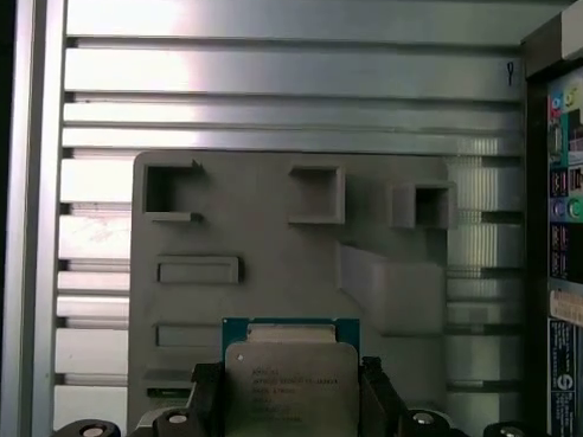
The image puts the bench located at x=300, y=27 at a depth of 333 millimeters.
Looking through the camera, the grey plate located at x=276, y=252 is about 326 millimeters away.
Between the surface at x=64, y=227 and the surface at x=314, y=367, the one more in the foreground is the surface at x=314, y=367.
